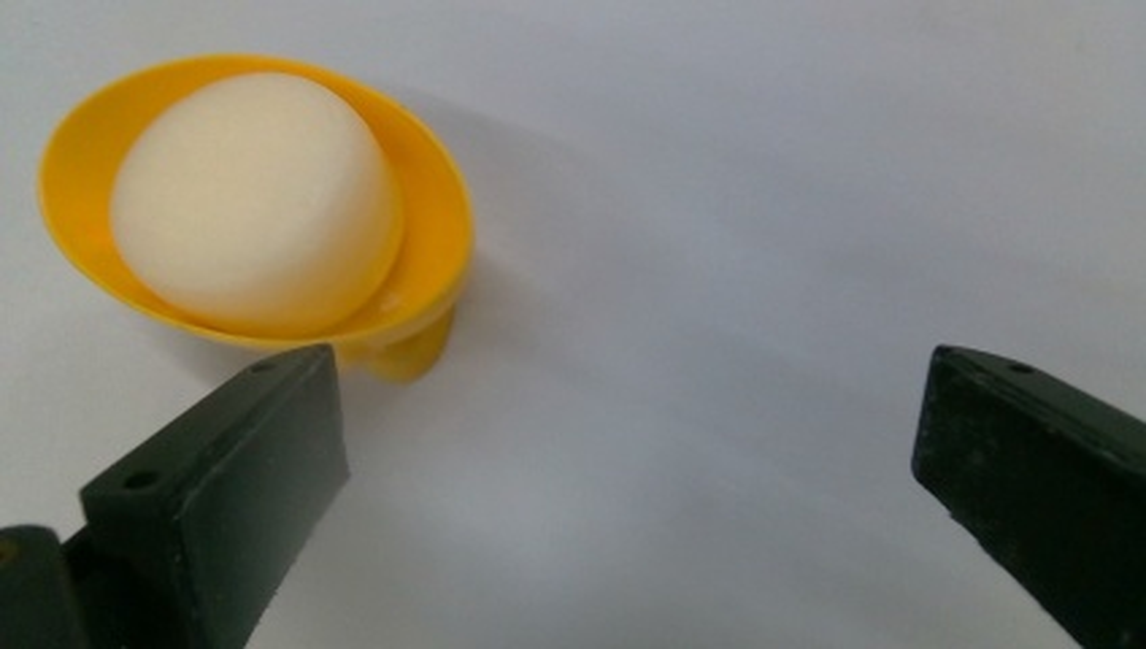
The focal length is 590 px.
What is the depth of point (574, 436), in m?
0.17
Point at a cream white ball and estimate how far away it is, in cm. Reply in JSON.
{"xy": [252, 196], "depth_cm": 13.6}
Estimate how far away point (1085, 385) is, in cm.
16.0
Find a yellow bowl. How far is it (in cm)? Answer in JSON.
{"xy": [77, 182], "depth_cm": 15.8}
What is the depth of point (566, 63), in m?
0.22
